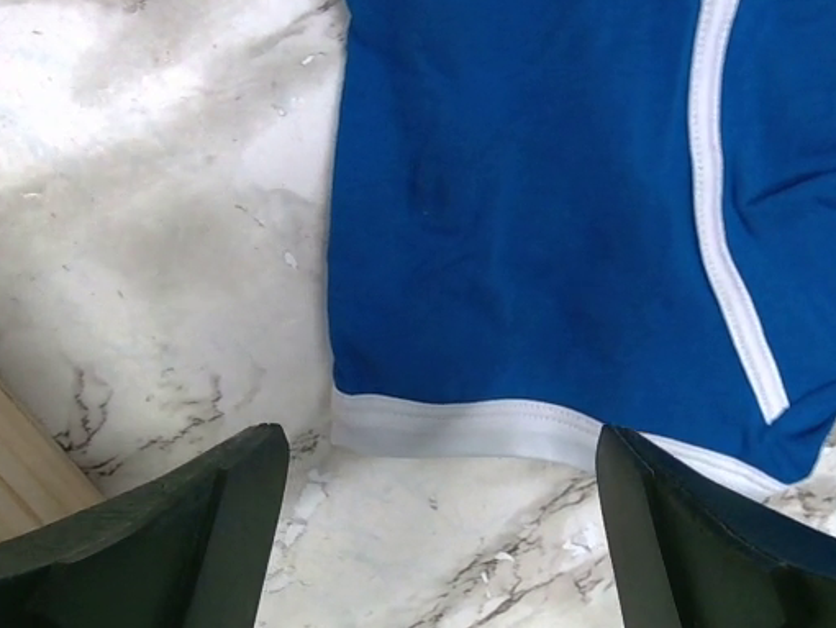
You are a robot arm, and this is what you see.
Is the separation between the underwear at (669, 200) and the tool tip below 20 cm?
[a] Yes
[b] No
a

